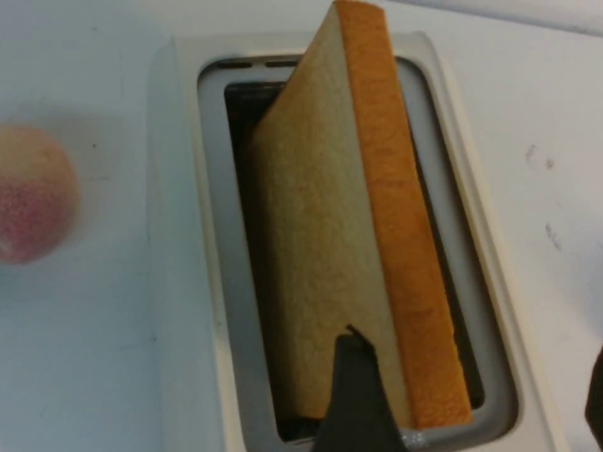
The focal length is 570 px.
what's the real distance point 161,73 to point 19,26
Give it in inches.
9.3 inches
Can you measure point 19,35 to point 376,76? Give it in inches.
13.4 inches
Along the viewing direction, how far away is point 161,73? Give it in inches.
9.2 inches
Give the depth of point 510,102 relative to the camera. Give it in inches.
18.8 inches
